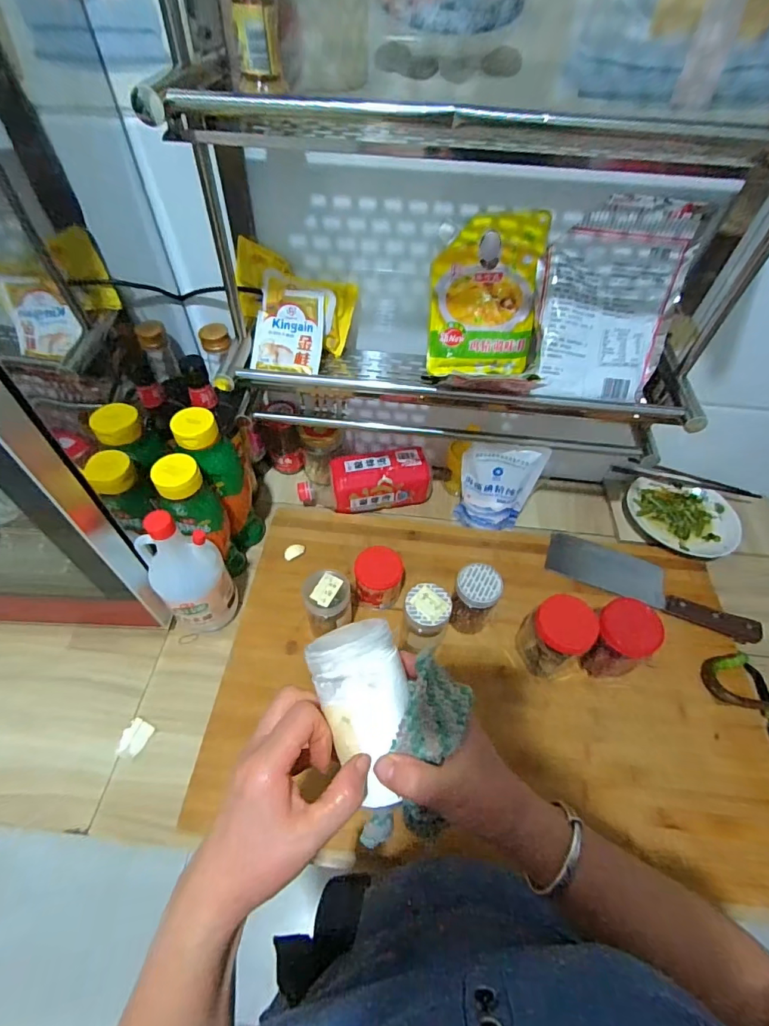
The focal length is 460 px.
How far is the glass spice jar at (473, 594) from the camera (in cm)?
61.1
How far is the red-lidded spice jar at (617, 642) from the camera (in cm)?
57.0
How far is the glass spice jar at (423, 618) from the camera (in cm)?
59.2
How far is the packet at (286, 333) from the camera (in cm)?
58.5
